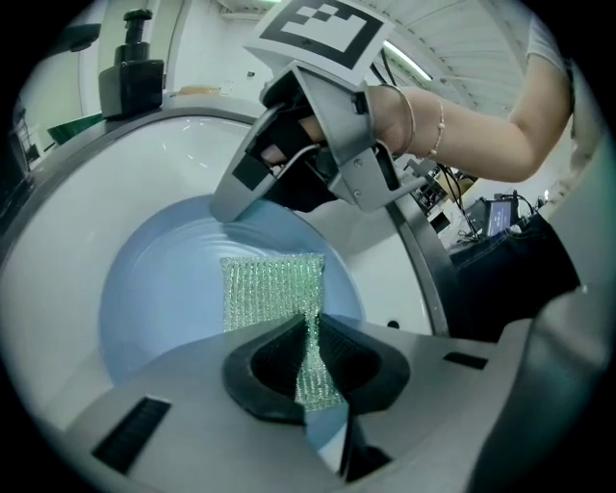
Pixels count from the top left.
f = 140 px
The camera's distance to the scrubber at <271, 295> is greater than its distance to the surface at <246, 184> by 3 cm.
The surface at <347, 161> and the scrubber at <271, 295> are 12 cm apart.
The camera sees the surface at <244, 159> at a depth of 8 cm.
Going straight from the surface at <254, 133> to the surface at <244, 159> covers 2 cm.
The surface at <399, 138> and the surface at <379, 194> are 5 cm apart.
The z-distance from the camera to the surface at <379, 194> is 10 cm.
